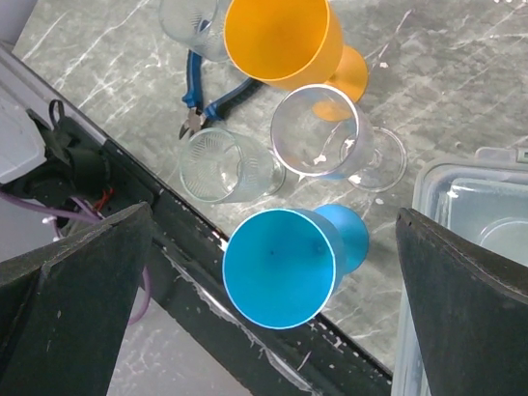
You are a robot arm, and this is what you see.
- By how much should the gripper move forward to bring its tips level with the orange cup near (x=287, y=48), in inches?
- 9.5 in.
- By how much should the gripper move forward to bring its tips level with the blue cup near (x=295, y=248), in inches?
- 4.2 in.
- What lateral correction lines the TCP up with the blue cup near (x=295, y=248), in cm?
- 1.3 cm right.
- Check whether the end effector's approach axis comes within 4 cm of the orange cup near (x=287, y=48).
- No.
